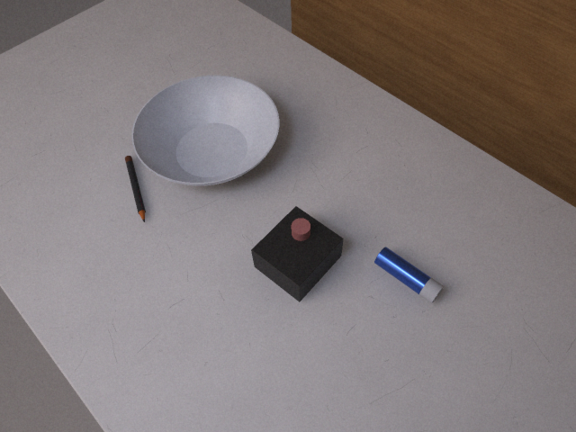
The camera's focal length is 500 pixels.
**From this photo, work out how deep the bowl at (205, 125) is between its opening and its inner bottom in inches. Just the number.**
1.7

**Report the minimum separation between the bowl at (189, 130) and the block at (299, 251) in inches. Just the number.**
2.6

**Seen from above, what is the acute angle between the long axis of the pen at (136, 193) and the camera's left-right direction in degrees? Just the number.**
70

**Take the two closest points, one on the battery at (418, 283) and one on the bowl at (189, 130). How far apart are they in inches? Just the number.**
6.4

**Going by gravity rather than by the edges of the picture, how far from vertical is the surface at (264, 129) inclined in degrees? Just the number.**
46

